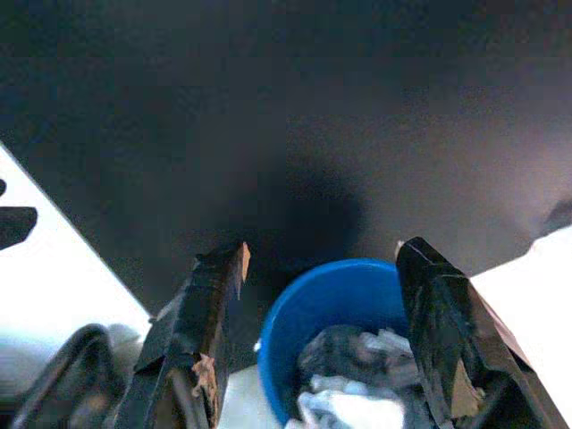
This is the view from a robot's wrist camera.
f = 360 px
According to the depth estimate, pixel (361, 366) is 546 mm from the camera.
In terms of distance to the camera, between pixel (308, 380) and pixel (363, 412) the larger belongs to pixel (308, 380).
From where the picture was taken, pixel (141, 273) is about 433 mm away.
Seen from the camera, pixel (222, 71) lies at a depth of 309 mm.
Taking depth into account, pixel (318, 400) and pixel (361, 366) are 94 mm apart.
